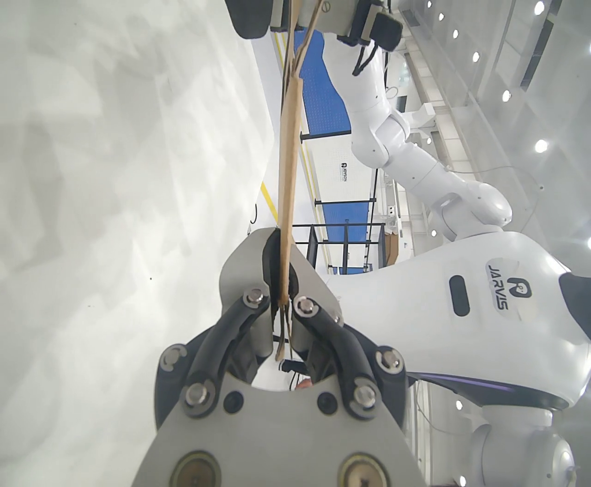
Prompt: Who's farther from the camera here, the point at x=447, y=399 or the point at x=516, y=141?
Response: The point at x=447, y=399.

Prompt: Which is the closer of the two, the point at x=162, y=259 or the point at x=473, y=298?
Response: The point at x=162, y=259.

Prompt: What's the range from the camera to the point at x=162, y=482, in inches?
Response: 1.7 inches.

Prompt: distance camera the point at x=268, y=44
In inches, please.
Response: 82.8 inches.

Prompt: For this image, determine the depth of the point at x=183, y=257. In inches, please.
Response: 12.0 inches.

